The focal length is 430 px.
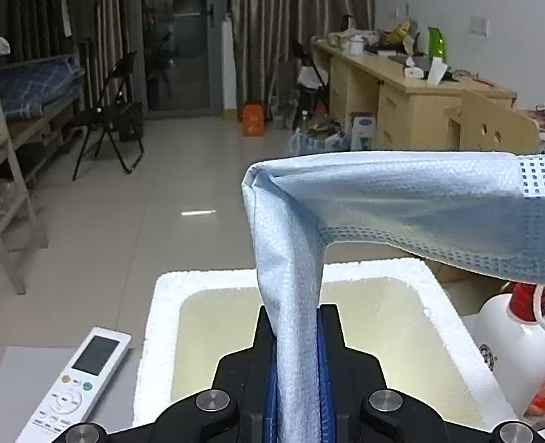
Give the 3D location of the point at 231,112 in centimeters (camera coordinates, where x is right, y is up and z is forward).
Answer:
(-37.5, 97.4, 373.2)

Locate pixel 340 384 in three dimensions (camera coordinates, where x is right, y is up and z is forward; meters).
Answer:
(0.014, -0.035, 0.085)

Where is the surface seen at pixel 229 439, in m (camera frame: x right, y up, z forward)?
(-0.008, -0.041, 0.072)

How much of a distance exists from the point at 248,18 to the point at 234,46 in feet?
0.893

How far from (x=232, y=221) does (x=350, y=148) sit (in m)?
0.884

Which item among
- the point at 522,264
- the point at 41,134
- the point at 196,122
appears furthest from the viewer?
the point at 196,122

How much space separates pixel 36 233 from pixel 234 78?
232.3cm

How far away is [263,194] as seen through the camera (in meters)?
0.119

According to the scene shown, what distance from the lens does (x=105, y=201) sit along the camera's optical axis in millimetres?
2352

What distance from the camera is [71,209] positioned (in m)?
2.281

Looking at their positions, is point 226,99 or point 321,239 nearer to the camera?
point 321,239

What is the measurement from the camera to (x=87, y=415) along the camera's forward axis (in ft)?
1.071

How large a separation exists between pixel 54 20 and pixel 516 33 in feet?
11.118

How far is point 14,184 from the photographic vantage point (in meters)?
1.910

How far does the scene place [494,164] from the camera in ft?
0.307

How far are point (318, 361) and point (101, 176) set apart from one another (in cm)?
283.2

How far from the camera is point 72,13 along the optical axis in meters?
2.673

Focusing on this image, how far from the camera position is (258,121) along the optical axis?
3.232 meters

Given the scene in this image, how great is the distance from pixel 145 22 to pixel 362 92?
2.137 meters

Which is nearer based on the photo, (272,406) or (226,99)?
(272,406)

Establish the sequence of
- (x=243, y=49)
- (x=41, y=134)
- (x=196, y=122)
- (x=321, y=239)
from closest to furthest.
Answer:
(x=321, y=239) < (x=41, y=134) < (x=243, y=49) < (x=196, y=122)

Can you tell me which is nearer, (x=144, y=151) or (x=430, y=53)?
(x=430, y=53)

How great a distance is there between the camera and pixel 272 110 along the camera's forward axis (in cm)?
340.2
